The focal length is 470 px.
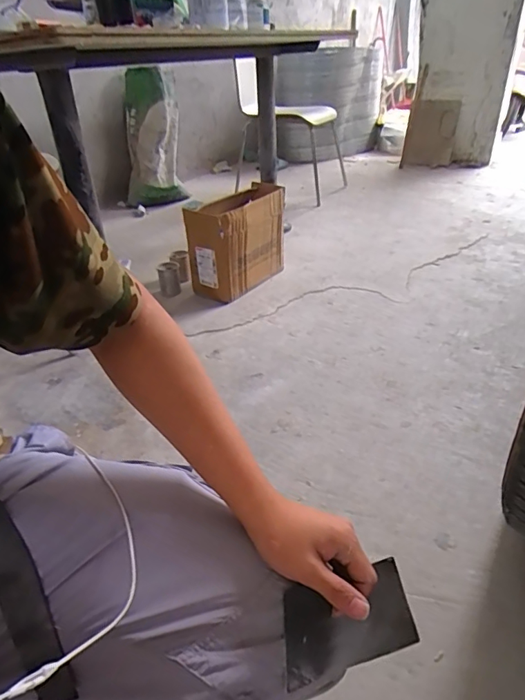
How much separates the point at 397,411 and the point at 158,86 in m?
1.97

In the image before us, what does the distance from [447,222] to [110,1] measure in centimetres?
145.9

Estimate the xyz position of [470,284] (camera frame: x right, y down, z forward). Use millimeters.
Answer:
(675, -214, 1525)

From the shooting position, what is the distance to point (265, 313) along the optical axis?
1427 mm

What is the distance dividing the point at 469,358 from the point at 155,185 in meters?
1.75

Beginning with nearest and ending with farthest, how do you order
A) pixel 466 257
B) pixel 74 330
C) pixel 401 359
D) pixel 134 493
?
pixel 74 330
pixel 134 493
pixel 401 359
pixel 466 257

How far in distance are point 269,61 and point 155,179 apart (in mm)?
830

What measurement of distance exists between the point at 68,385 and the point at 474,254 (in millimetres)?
1431

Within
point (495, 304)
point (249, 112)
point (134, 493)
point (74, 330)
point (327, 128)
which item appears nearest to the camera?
point (74, 330)

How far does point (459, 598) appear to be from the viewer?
688 mm

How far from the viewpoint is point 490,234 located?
5.993 ft

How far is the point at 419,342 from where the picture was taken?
124.8 centimetres

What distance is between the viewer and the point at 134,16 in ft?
3.42

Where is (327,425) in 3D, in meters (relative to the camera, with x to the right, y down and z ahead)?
(0.138, 0.162, 1.007)

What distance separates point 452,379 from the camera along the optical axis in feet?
3.70

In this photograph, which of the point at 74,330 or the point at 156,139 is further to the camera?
the point at 156,139

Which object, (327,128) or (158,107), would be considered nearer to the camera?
(158,107)

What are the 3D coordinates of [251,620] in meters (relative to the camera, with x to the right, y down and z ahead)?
(-0.009, 0.236, 0.410)

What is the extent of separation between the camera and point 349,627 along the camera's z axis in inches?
16.44

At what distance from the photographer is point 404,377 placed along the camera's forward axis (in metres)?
1.14

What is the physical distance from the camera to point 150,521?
435 mm

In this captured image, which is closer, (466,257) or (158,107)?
(466,257)

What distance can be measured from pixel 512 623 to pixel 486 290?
106.2cm
